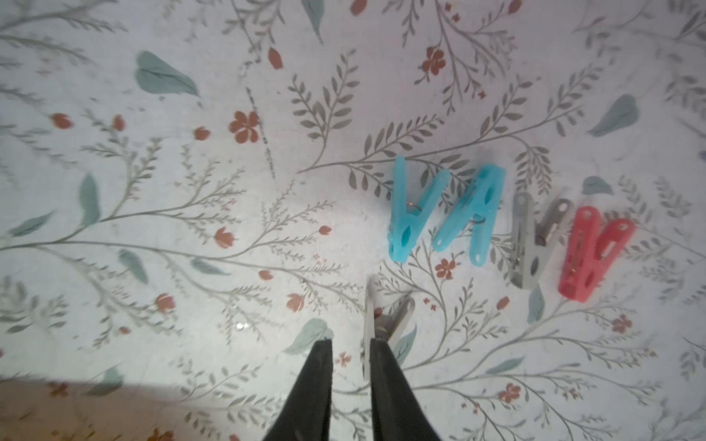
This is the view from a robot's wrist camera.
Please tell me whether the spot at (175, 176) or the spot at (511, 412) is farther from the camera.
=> spot at (511, 412)
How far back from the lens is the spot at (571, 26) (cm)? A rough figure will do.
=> 14
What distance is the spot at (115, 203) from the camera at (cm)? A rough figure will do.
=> 14
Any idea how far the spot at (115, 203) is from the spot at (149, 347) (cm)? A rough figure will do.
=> 8
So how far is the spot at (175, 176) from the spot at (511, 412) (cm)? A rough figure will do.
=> 28
